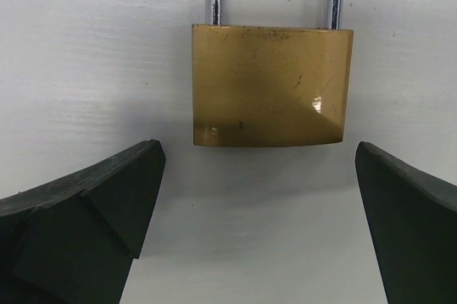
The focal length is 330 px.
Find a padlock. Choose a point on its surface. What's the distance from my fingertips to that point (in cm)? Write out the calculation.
Where the fingertips would meet: at (257, 146), depth ≈ 15.0 cm
Padlock: at (270, 85), depth ≈ 13.1 cm
Forward = object depth - fingertip depth = 13.1 - 15.0 = -1.9 cm
Right of the fingertips ≈ 0.6 cm
Down from the fingertips ≈ -2.6 cm
Total distance = √(forward² + right² + down²) = √((-1.9)² + 0.6² + (-2.6)²) = 3.3 cm
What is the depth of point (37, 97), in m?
0.14
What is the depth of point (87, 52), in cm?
13.8
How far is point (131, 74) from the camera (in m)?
0.14
